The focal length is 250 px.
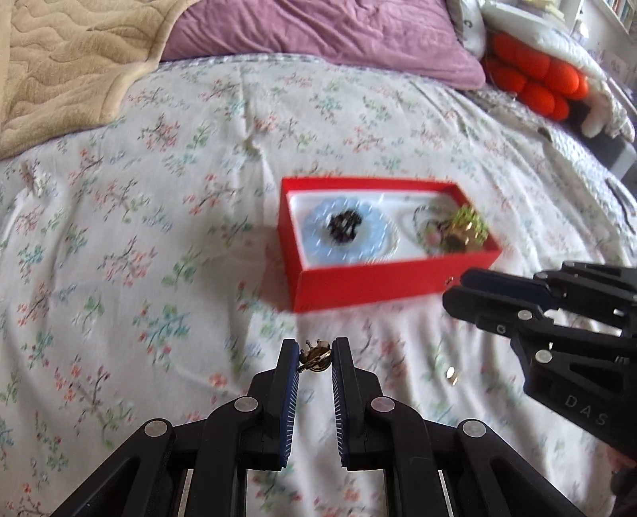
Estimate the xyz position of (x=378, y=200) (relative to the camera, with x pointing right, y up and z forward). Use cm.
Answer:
(5.4, 6.2, 26.3)

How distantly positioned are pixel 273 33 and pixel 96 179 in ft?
1.505

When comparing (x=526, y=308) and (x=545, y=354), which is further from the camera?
(x=526, y=308)

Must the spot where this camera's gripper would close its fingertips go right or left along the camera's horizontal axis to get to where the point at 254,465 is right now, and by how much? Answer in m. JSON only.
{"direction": "left", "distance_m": 0.017}

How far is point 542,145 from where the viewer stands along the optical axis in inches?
17.25

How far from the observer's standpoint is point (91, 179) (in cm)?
27.4

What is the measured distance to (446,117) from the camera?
1.398 feet

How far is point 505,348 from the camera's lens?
226 mm

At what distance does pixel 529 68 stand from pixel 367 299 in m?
0.927

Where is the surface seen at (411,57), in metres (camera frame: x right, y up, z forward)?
(0.223, 0.507, 0.545)

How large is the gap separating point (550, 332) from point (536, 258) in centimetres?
28.9

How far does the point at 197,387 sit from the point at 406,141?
0.402 metres

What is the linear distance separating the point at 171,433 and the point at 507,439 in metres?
0.252

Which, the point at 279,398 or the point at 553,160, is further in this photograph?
the point at 553,160

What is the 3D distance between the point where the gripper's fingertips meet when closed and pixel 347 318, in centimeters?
9.9

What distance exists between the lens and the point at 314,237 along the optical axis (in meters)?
0.218

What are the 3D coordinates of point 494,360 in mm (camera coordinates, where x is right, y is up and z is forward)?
(158, -85, 220)

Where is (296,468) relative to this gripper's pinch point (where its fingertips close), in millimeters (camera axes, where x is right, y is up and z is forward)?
(-14, -95, 24)

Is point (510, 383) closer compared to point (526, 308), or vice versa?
point (526, 308)

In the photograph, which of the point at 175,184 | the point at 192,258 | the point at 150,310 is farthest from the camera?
the point at 175,184

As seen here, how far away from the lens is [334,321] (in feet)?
0.737

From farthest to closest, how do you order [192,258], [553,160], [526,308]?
[553,160] → [192,258] → [526,308]

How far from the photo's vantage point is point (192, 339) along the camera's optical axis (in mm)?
192

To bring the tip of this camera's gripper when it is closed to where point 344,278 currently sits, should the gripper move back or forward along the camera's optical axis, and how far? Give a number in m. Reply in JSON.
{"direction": "forward", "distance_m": 0.067}

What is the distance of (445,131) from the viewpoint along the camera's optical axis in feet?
1.360

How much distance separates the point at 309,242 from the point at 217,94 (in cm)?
29.6

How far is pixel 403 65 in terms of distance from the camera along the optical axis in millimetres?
554
